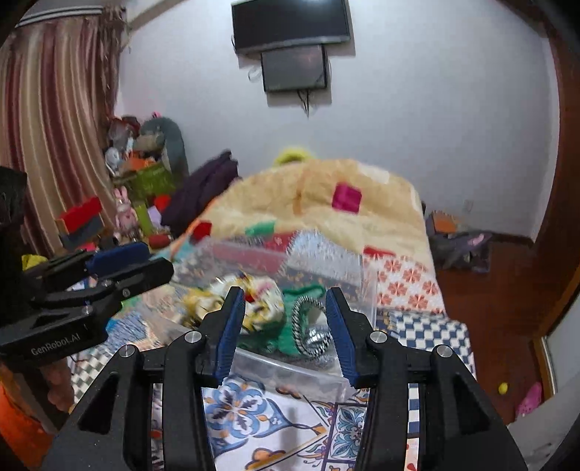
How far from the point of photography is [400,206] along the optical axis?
0.653 meters

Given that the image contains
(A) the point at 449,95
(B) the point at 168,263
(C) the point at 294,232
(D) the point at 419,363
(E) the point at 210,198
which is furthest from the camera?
(A) the point at 449,95

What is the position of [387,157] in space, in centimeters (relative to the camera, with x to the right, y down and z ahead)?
(63.2, -50.2, 132.1)

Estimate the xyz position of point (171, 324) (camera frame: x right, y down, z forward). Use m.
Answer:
(-0.127, 0.096, 0.208)

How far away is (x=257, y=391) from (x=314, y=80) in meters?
1.426

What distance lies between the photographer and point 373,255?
0.517 metres

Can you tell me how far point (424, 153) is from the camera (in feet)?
4.026

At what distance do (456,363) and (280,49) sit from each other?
1.535 metres

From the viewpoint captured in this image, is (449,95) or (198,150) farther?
(198,150)

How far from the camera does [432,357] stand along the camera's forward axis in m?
0.063

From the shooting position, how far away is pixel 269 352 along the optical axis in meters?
0.202

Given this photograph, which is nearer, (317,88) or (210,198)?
(210,198)

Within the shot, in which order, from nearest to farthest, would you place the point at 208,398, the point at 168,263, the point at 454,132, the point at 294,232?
the point at 168,263 < the point at 208,398 < the point at 294,232 < the point at 454,132

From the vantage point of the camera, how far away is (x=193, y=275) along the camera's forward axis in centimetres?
32.2

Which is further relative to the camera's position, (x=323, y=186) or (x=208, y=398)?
(x=323, y=186)

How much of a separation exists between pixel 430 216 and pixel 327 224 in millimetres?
1077

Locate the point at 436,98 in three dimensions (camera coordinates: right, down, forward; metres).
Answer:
(0.910, -0.846, 1.007)

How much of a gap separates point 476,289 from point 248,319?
4.515ft

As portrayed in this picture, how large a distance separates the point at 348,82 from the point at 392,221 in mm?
1020

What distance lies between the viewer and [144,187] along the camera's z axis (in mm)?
1377

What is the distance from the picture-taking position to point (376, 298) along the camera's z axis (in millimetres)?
238

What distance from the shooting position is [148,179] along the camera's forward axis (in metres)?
1.396

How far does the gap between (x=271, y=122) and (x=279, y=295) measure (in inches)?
56.44
